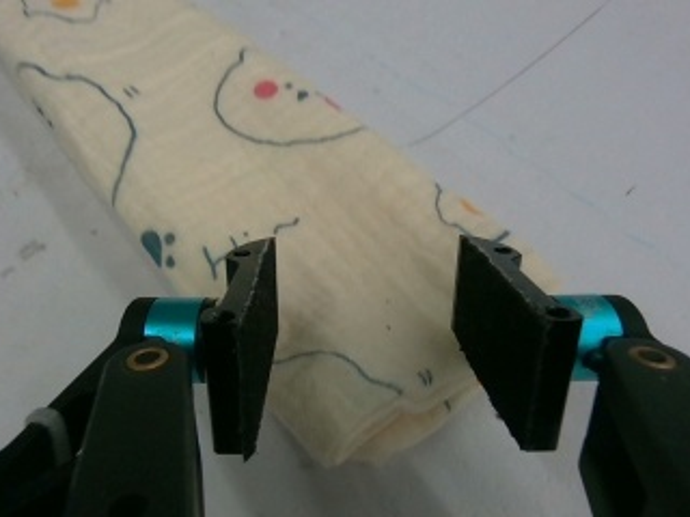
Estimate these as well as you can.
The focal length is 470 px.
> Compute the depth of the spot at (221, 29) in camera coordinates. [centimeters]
15.8 cm
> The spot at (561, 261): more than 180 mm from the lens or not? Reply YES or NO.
NO
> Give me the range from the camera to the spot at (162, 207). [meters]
0.119 m
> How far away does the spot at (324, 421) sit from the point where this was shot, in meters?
0.089 m
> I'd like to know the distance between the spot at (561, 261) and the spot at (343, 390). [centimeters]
7.8 cm
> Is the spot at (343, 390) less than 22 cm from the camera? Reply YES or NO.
YES
